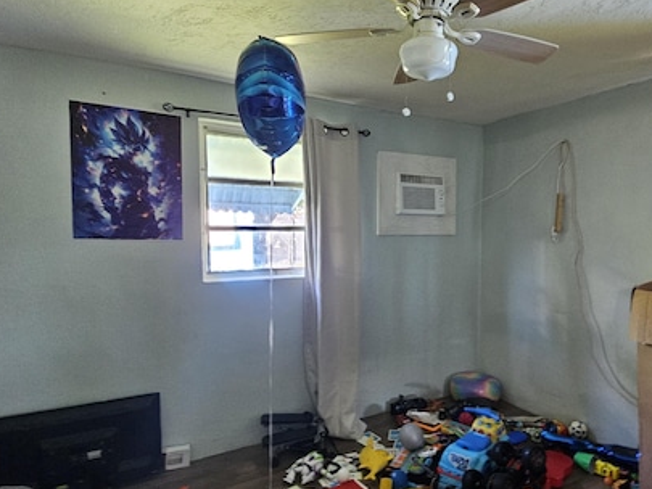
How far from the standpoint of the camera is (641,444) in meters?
1.70

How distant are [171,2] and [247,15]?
0.27m

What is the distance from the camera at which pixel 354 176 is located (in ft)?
9.51

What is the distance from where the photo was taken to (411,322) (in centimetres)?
319

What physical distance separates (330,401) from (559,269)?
178cm

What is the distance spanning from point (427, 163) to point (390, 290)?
1.00m

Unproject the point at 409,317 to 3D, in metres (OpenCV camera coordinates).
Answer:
(0.66, 0.56, 3.19)

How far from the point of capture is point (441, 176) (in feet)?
10.7

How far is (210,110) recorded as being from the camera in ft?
8.69

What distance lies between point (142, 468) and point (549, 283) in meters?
2.72

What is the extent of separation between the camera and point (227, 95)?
2.70m

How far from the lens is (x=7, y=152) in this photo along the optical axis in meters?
2.31

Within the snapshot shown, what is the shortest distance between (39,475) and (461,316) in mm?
2748

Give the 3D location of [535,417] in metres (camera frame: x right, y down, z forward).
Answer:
(1.49, 1.23, 2.81)

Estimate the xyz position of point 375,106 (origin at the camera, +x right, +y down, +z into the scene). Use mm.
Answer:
(374, -948, 3023)

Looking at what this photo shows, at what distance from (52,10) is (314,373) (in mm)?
2205

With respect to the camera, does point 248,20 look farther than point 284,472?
No

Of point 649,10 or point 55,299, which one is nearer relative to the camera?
point 649,10

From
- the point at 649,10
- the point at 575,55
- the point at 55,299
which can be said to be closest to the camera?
the point at 649,10

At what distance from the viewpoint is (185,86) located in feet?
8.53

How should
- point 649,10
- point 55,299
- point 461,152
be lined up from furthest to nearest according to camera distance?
point 461,152 → point 55,299 → point 649,10

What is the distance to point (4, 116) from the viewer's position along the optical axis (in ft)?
7.56
